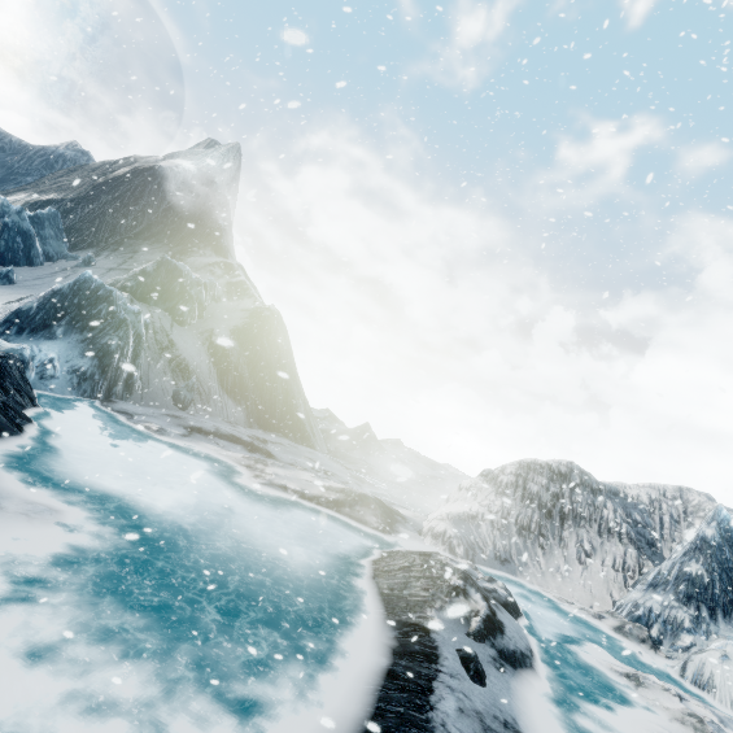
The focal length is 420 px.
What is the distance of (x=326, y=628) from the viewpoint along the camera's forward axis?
7189 mm

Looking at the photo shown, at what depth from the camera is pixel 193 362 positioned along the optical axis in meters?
28.9

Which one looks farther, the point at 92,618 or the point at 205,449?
the point at 205,449

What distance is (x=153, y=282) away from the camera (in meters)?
31.0

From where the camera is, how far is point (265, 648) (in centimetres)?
610

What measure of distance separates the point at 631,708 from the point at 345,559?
654 centimetres

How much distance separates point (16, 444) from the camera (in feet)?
33.6

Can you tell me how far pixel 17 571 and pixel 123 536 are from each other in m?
2.17

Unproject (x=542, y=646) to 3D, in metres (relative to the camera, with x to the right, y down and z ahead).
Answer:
(4.14, 6.54, 9.81)

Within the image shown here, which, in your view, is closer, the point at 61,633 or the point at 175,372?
the point at 61,633

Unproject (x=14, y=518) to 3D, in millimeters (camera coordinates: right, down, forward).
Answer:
(-5459, 2354, 6699)

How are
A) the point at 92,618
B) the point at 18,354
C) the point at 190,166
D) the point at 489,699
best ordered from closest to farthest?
the point at 92,618 < the point at 489,699 < the point at 18,354 < the point at 190,166

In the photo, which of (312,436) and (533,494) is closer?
(533,494)

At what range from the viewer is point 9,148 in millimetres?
69633

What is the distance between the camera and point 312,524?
1348cm

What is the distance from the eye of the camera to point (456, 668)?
21.3ft

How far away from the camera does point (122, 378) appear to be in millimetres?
22879

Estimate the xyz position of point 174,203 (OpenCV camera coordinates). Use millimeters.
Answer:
(-21915, -18749, 47562)

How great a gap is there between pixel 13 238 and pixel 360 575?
124 ft

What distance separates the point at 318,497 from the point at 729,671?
12.4m

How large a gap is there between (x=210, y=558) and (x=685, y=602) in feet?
50.0

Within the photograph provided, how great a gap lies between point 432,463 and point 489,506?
5260cm

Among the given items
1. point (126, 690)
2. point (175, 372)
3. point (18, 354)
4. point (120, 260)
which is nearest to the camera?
point (126, 690)
